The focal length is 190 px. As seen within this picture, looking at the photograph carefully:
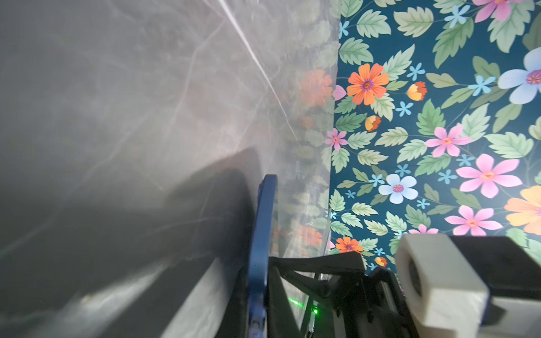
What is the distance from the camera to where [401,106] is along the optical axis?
44.1 cm

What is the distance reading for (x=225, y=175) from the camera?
101 mm

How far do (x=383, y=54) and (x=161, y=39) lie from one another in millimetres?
510

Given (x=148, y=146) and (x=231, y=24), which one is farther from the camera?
(x=231, y=24)

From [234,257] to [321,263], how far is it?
8.3 centimetres

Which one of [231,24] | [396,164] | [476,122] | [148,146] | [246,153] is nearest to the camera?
[148,146]

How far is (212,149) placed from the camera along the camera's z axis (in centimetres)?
9.1

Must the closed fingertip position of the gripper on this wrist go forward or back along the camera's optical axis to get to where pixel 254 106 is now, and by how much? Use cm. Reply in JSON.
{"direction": "forward", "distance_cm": 2.7}

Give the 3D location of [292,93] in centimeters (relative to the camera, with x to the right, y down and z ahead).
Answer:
(3.1, -7.0, 18.0)

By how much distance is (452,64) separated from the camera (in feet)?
1.233

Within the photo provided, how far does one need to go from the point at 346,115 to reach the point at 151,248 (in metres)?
0.539

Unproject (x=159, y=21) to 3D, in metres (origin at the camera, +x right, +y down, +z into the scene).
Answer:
(-0.033, -0.046, 0.062)

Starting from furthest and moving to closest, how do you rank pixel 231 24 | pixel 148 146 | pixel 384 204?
pixel 384 204, pixel 231 24, pixel 148 146

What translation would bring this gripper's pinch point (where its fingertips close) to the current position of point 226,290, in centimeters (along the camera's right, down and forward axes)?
(-2.0, 1.8, 2.1)

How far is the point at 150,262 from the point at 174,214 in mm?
17

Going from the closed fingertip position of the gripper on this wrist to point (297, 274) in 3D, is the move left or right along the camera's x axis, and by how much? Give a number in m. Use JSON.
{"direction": "right", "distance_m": 0.034}

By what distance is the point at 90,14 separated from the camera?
0.046 metres

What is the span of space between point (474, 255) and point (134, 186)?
136mm

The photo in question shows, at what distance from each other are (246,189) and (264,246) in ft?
0.162

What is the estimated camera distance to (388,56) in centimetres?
41.4

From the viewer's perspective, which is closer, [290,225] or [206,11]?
[206,11]

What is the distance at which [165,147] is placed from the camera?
0.224 ft

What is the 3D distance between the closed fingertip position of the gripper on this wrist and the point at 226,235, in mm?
28

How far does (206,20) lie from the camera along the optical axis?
79mm

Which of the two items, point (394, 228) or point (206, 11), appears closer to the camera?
point (206, 11)

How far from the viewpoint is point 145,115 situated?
0.200ft

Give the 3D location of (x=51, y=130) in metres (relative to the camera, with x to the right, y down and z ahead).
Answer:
(-0.047, -0.009, 0.043)
